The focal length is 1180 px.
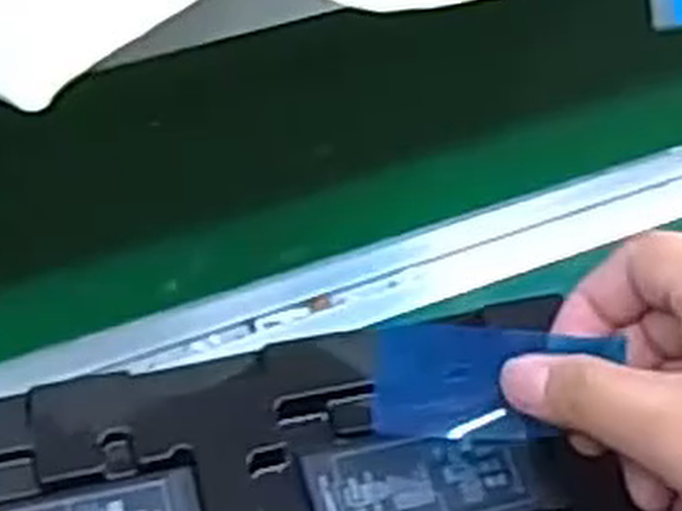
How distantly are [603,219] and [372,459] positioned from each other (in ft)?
1.05

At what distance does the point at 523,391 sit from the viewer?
333 mm

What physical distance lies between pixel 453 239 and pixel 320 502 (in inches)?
12.02

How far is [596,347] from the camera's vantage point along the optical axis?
0.35m

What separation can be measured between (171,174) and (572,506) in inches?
15.81

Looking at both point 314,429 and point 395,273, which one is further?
point 395,273

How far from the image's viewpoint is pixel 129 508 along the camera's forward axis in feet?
1.15

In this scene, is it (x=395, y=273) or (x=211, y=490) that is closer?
(x=211, y=490)

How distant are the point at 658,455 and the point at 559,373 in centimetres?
3.8

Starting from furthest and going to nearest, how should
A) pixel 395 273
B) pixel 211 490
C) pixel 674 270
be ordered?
pixel 395 273 → pixel 211 490 → pixel 674 270

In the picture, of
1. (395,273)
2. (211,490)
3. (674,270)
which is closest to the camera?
(674,270)

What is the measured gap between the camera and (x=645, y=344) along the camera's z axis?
34.5 cm

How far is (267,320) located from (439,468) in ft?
0.75

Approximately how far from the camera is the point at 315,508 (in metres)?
0.36

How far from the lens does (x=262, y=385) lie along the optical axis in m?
0.38

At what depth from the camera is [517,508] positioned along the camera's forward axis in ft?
1.20

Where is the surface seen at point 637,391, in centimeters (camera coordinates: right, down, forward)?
(7.5, 3.5, 30.3)

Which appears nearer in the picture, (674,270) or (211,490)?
(674,270)

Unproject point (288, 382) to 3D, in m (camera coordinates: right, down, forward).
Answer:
(-0.017, 0.041, 0.380)

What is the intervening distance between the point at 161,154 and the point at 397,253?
0.546 feet

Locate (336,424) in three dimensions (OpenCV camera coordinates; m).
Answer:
(-0.001, 0.054, 0.380)

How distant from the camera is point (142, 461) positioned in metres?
0.36

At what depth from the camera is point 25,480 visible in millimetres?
353
